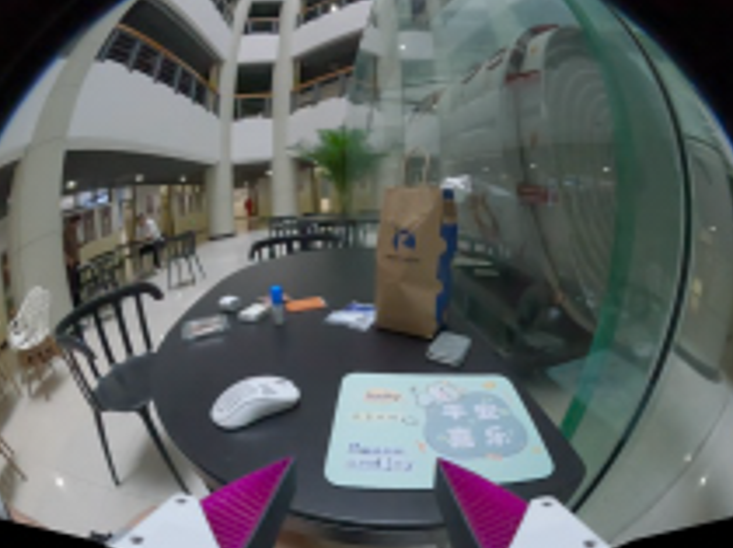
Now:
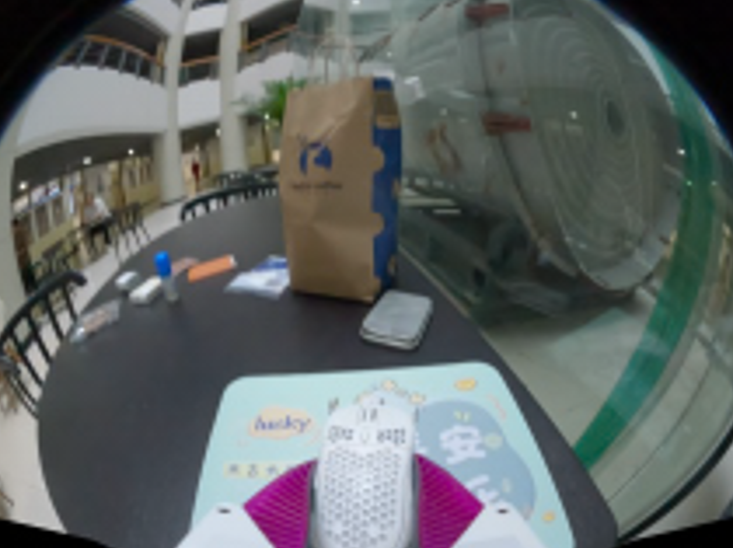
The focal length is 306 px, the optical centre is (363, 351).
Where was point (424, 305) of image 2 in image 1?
[466, 341]
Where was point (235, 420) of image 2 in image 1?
[353, 393]
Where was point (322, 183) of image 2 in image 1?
[407, 257]
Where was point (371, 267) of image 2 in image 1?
[433, 315]
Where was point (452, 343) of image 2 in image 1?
[482, 364]
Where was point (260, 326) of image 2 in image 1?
[357, 346]
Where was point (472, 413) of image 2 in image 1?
[493, 398]
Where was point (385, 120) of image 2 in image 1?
[448, 219]
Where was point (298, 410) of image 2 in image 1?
[392, 390]
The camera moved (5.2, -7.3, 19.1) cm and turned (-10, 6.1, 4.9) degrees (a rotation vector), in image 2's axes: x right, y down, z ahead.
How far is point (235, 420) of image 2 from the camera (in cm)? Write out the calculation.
Match in image 1: (353, 393)
Lens distortion: too large to triangulate
Depth by eye ≈ 24.4 cm
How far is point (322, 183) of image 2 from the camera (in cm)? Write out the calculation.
Match in image 1: (407, 257)
Lens distortion: too large to triangulate
Depth by eye ≈ 30.4 cm
